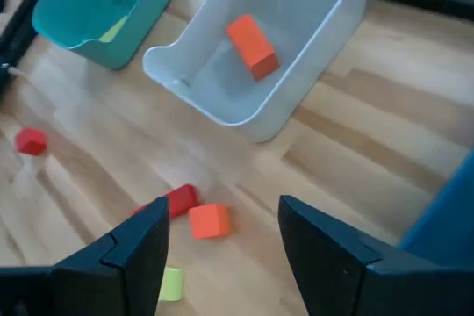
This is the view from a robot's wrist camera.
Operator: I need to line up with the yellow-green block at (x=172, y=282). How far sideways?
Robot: 1.5 inches to the left
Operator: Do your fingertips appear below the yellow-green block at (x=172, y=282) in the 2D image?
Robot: no
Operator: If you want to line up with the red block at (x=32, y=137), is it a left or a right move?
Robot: left
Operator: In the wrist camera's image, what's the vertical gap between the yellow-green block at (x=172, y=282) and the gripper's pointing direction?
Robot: 6.4 inches down
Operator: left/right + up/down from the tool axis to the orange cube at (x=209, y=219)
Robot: 0.1 inches to the left; 3.6 inches down
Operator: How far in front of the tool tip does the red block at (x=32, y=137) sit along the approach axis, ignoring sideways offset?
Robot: 12.3 inches
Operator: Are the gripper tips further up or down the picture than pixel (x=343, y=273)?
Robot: up
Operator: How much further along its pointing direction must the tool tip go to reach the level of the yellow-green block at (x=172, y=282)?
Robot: 5.1 inches
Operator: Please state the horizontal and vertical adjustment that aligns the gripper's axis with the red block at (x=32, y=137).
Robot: 10.4 inches to the left; 2.5 inches down
